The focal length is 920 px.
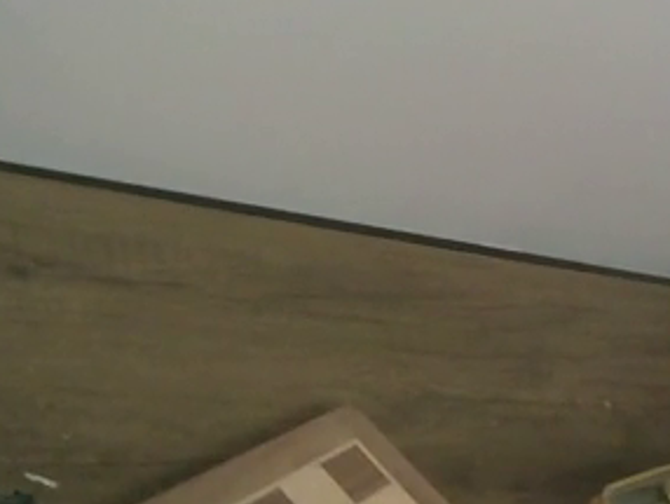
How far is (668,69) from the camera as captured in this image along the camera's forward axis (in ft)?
2.525

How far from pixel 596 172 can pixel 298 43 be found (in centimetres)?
32.8

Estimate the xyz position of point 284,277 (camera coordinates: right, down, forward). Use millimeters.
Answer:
(-34, 18, 659)

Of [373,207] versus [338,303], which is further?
[373,207]

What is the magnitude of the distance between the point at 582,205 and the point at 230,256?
1.221ft

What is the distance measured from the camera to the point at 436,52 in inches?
27.31

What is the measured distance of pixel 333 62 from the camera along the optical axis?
26.53 inches

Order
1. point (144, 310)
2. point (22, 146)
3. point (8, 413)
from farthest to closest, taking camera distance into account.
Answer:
point (22, 146) > point (144, 310) > point (8, 413)

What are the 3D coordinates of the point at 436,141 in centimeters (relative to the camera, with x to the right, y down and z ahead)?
(8.5, -9.1, 75.3)

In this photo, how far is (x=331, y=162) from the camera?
2.421ft

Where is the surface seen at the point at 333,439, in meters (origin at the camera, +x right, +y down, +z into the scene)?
(0.001, 0.104, 0.521)

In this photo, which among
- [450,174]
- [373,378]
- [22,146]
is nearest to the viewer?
[373,378]

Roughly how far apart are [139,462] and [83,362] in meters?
0.070

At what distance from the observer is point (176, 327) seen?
1.890 feet

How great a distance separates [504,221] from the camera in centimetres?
84.1

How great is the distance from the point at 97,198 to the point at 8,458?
0.223 meters

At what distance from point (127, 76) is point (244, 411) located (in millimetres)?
246

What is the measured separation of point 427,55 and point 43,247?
0.305m

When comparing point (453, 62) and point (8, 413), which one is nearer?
point (8, 413)

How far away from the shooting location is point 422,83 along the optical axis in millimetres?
709

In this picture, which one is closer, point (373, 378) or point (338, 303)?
point (373, 378)

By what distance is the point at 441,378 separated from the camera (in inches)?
25.33

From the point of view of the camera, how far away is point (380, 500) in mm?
498
